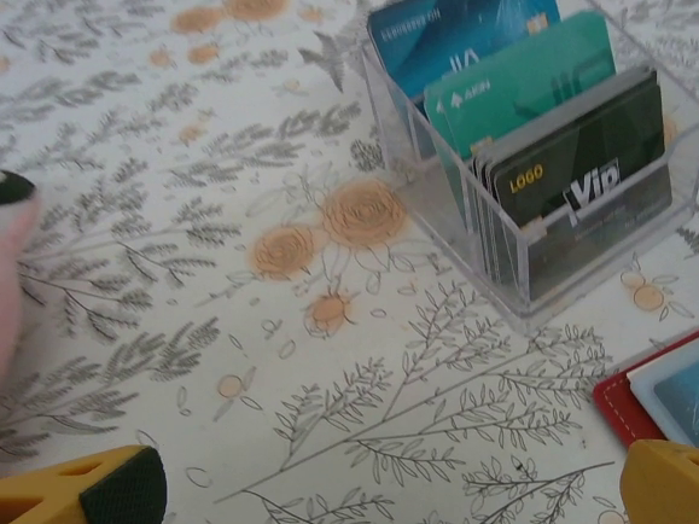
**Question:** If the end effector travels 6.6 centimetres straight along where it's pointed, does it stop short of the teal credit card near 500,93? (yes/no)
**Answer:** yes

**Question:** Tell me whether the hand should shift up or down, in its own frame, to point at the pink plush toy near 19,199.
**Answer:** up

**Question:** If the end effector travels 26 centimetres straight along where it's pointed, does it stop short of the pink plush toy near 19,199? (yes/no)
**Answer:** no

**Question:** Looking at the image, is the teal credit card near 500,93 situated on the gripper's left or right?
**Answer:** right

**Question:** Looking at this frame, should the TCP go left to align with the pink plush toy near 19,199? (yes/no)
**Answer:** yes

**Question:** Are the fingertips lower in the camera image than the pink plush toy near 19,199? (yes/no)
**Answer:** yes

